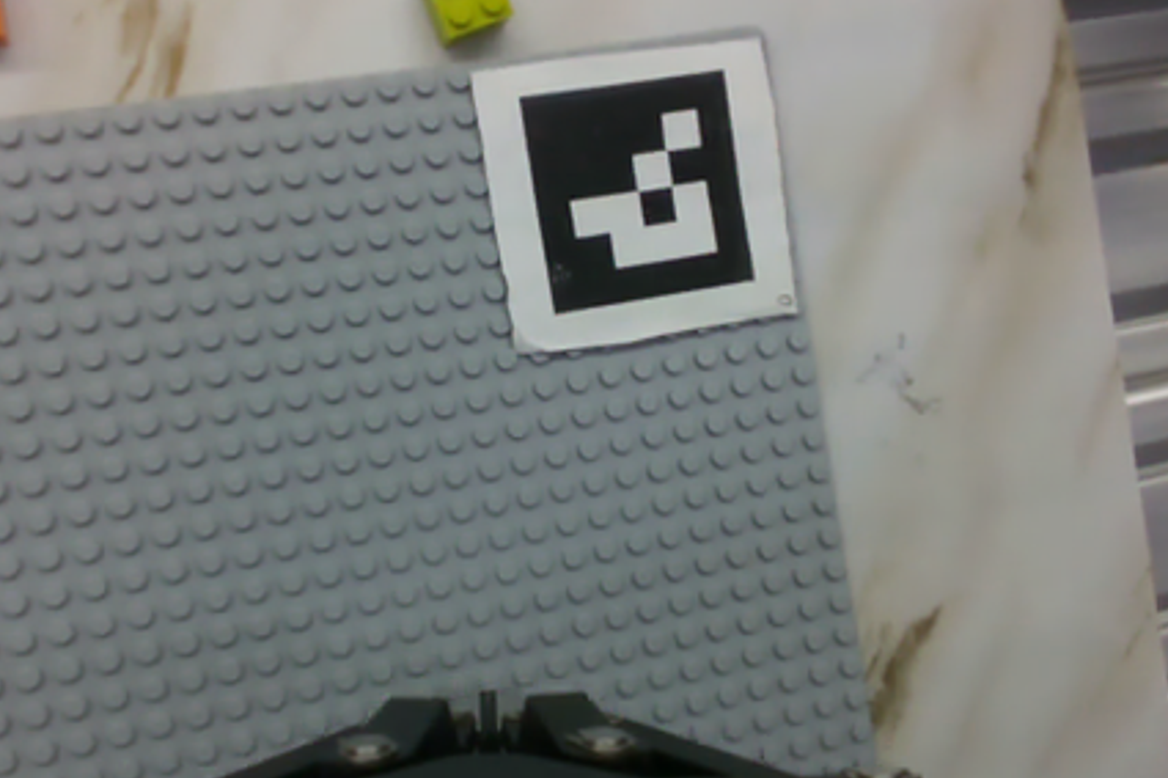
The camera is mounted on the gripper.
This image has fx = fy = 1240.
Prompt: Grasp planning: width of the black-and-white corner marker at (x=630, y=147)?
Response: Approx. 7.0 centimeters

